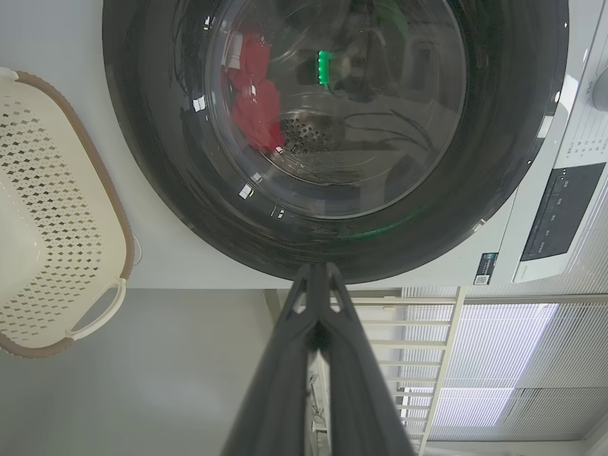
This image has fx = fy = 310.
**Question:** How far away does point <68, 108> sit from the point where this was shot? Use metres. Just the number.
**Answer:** 0.404

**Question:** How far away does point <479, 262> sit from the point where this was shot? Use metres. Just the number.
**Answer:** 0.463

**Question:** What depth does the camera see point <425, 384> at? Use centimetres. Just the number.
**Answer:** 192.8

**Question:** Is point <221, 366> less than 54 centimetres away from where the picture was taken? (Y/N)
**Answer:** N

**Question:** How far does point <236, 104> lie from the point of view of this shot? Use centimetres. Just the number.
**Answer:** 45.5

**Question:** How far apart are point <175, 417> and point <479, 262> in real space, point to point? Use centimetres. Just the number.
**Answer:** 86.8

